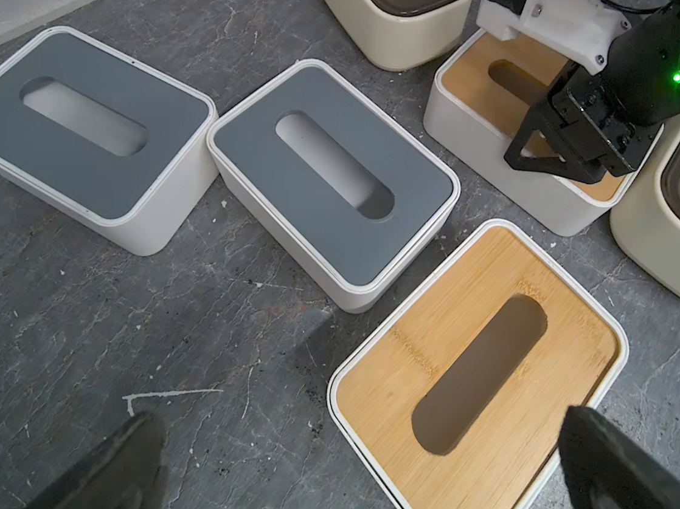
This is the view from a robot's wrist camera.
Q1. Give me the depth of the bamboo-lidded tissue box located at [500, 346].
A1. 26.5 cm.

